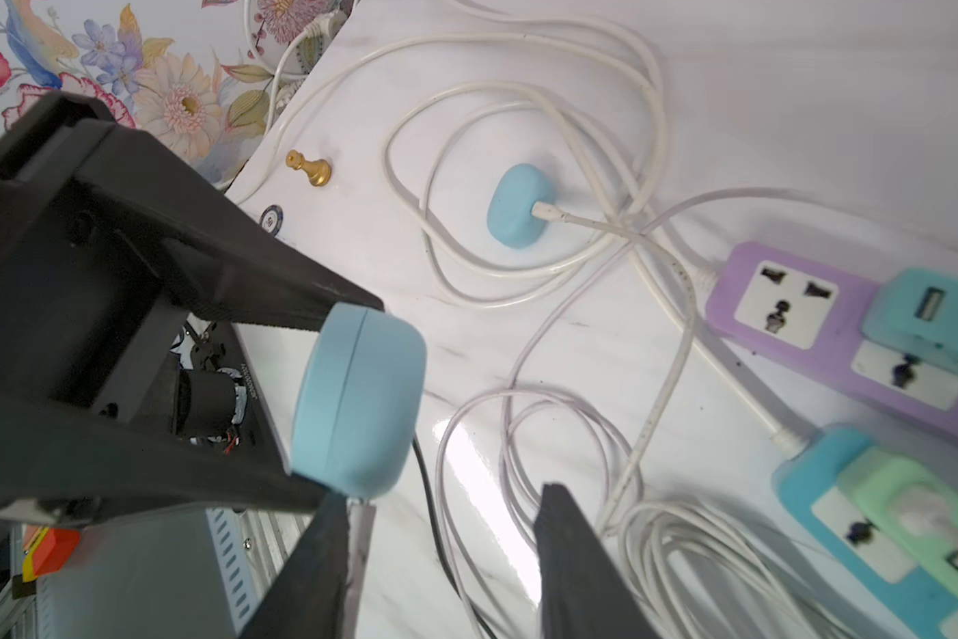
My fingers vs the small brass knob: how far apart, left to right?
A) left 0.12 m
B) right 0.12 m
A
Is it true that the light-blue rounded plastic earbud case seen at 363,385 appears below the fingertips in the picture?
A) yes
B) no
B
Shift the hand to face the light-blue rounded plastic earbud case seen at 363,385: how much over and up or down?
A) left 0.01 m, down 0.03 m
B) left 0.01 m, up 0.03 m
B
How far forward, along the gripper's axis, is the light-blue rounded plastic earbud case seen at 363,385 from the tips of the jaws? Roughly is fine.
0.01 m.
